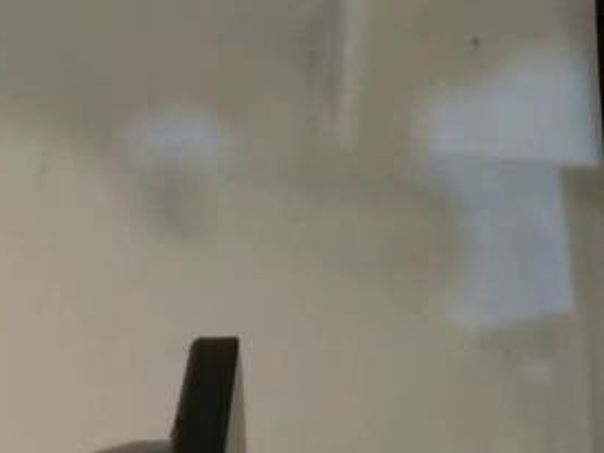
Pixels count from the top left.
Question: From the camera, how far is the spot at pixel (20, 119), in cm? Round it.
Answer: 23

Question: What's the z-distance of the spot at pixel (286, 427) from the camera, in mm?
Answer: 239

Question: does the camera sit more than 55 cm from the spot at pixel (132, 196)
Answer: no

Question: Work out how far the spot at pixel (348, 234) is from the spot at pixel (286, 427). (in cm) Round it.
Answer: 4

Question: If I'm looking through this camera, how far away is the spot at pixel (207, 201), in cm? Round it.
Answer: 23

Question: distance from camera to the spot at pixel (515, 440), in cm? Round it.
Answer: 23

